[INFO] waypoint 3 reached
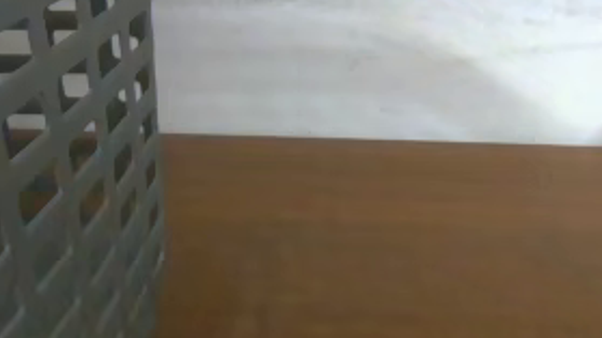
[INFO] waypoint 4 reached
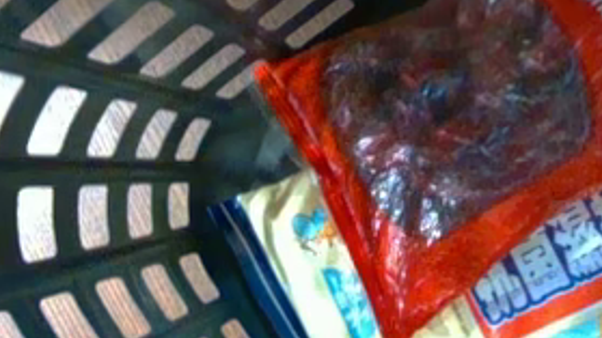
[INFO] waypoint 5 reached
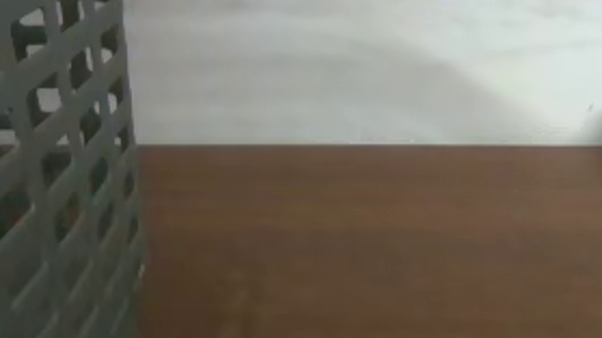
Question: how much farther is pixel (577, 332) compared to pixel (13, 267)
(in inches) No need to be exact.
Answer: 5

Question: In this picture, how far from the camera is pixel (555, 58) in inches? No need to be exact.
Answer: 23

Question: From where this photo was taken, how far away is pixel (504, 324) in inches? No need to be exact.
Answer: 15

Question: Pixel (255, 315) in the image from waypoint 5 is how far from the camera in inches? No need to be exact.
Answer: 16

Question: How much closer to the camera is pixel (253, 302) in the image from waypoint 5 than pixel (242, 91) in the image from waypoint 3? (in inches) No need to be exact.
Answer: 9

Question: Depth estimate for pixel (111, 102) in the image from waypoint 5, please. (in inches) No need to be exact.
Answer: 14

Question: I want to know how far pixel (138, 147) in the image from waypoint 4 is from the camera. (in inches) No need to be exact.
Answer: 9

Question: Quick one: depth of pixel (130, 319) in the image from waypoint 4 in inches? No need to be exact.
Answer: 9

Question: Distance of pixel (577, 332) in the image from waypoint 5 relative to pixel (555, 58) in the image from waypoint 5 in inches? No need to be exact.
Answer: 11

